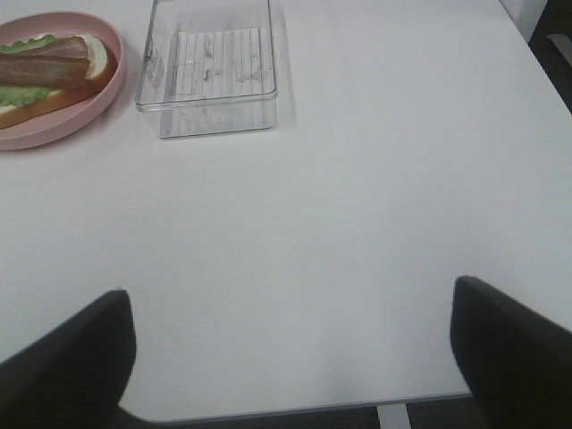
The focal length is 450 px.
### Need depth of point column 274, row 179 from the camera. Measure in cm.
Close to 41.1 centimetres.

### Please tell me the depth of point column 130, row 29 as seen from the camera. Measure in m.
That's 0.558 metres.

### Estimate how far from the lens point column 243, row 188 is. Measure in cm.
It's about 40.7 centimetres away.

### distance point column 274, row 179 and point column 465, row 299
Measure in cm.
My estimate is 30.7 centimetres.

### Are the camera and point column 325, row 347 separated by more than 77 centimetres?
no

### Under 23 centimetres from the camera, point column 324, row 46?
no

